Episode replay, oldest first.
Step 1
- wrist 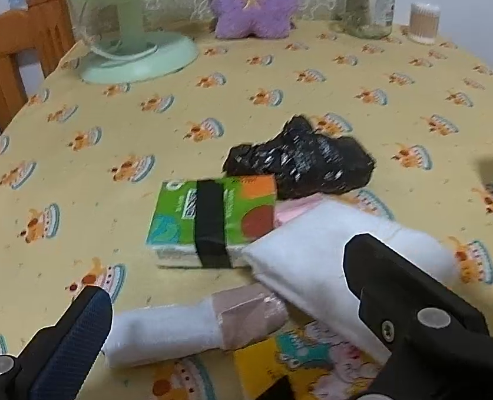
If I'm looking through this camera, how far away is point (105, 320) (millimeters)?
106mm
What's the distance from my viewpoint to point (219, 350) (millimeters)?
169mm
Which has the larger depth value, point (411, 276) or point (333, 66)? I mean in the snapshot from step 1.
point (333, 66)
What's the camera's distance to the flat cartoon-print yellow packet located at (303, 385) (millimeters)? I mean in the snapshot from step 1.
131mm
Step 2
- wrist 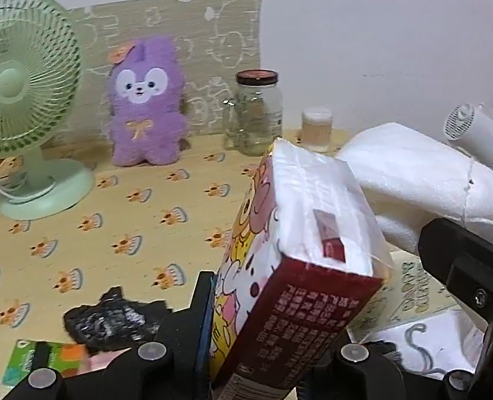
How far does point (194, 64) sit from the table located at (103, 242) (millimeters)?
380mm
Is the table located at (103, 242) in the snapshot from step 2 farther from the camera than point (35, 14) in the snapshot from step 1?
no
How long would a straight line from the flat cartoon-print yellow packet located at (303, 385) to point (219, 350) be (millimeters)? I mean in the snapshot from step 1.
52mm
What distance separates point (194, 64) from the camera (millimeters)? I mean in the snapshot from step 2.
637mm
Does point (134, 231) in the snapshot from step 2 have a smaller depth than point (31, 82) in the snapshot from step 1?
yes
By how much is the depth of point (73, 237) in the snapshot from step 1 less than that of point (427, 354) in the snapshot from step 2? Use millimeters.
40mm
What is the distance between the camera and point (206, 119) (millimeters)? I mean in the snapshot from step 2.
696mm
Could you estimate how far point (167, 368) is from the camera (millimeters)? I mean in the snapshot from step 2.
75mm
